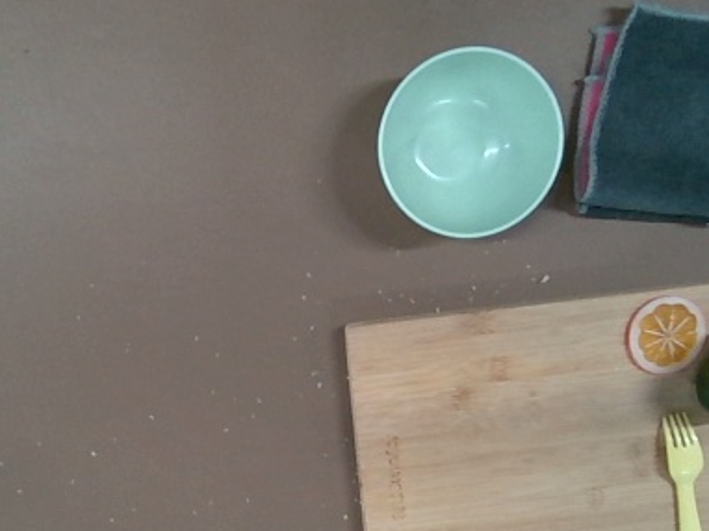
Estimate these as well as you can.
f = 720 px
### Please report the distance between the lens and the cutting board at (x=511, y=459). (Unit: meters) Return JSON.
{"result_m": 0.542}

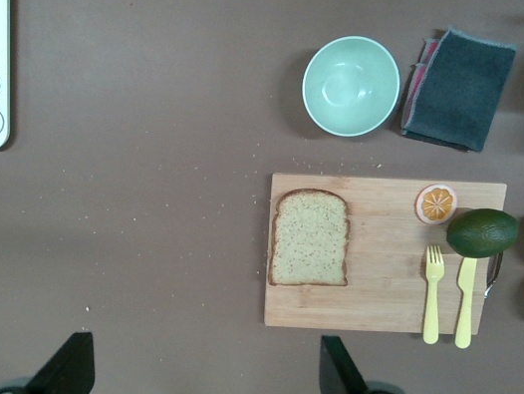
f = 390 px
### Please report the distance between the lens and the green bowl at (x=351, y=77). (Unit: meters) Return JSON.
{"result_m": 0.508}

